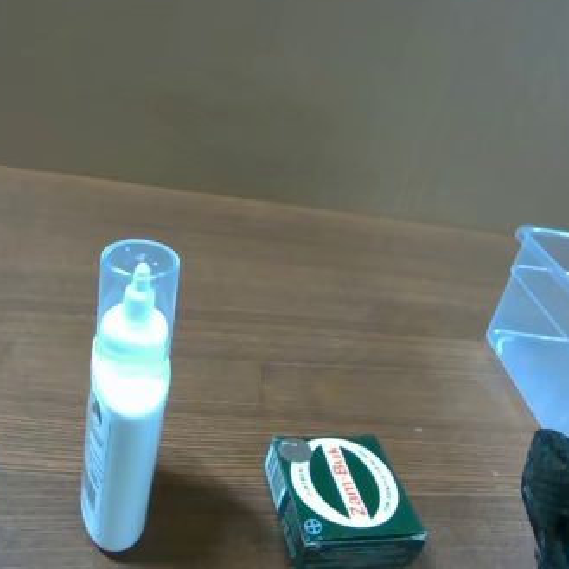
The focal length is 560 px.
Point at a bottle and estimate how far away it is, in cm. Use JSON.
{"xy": [139, 275], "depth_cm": 19.4}
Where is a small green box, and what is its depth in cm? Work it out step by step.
Position in the image: (350, 523)
Edges: (274, 502), (409, 500)
Size in the image = √((409 − 274)² + (502 − 500)²) = 135 px
Real size ≈ 6.7 cm
Distance from the camera = focal length × real size / size in the image = 560 × 6.7 / 135 = 27.8 cm
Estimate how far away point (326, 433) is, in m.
0.346
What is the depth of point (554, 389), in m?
0.392
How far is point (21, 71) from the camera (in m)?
0.537
